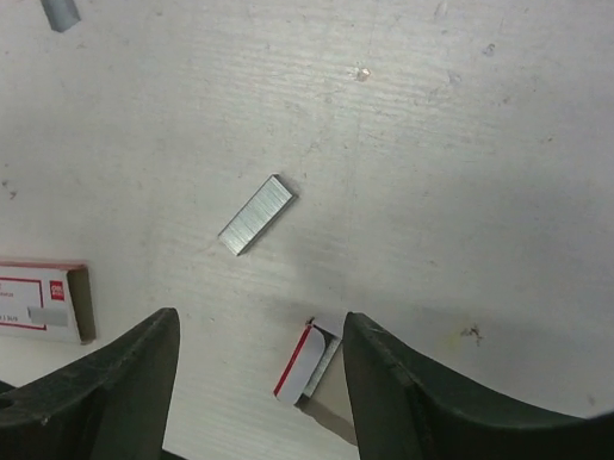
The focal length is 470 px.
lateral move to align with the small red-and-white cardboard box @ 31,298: Left by 118 millimeters
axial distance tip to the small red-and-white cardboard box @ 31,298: 57 millimeters
